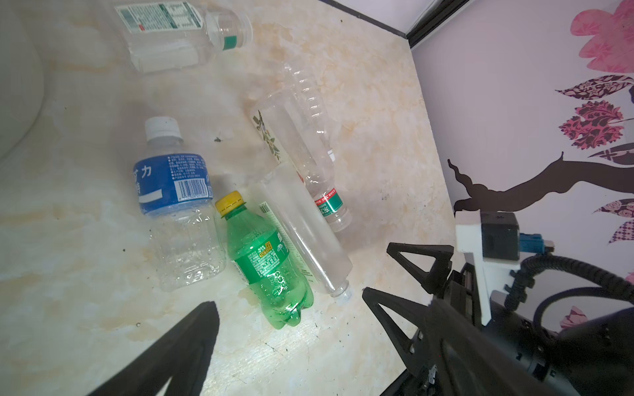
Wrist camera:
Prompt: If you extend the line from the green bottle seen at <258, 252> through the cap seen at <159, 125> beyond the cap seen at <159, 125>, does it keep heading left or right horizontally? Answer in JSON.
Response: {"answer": "left"}

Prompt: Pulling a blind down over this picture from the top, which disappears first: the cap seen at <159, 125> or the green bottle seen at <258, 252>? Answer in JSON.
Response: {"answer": "the cap"}

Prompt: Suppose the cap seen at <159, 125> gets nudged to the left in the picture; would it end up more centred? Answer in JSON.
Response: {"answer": "no"}

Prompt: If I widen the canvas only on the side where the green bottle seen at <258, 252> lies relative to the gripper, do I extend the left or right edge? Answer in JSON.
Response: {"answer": "left"}

